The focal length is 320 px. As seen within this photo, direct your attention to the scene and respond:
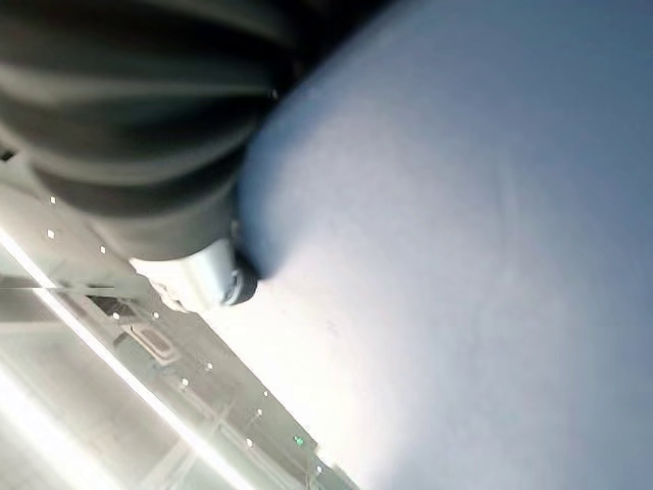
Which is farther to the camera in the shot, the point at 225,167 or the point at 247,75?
the point at 225,167

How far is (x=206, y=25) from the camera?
0.249 feet

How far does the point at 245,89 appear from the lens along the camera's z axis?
3.62 inches

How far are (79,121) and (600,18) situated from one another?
0.554 feet

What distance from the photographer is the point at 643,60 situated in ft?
0.285

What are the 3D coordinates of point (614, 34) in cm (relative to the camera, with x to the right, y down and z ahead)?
(8.4, -6.3, 8.7)

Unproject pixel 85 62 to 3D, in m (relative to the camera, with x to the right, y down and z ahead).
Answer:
(-0.070, -0.061, 0.100)

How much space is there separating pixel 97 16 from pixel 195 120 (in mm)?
44

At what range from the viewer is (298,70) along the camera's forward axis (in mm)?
113

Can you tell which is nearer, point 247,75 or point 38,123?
point 247,75

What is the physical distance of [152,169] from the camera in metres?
0.099

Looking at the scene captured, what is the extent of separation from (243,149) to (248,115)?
2.5 centimetres

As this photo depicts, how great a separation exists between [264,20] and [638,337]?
17.1 cm

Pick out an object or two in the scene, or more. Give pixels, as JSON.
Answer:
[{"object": "dark ribbed cover", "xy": [133, 123]}]

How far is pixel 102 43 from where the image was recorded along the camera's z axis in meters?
0.098

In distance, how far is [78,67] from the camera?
10.0 cm

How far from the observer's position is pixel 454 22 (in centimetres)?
10.5

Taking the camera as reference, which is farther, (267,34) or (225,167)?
(225,167)
